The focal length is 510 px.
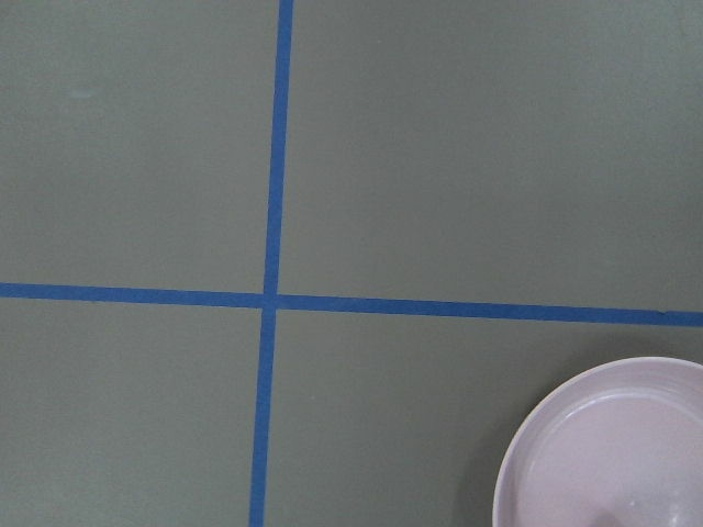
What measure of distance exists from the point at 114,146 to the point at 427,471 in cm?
31.3

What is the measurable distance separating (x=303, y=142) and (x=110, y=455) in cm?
25.4

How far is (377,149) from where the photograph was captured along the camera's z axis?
355 millimetres

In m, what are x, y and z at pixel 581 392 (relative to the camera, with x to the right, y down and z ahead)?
(0.148, 0.082, 0.328)

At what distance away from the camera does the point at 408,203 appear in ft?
1.158

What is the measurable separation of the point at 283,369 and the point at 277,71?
0.684ft

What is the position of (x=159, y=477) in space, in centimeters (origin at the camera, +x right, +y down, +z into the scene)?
(-13.1, 14.5, 34.9)

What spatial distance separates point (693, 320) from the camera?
1.131 feet

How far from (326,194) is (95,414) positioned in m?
0.221

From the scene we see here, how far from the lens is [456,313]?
1.146 feet

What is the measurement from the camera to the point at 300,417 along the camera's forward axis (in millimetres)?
348

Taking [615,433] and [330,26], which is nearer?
[615,433]

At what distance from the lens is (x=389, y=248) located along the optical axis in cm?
35.2

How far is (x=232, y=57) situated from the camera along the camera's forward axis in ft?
1.183

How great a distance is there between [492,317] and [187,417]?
22.0 centimetres

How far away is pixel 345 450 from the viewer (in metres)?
0.347

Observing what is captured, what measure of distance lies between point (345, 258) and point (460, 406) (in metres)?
0.128

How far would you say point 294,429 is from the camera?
0.348 metres

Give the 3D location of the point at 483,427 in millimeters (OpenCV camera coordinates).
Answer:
(90, 110, 345)
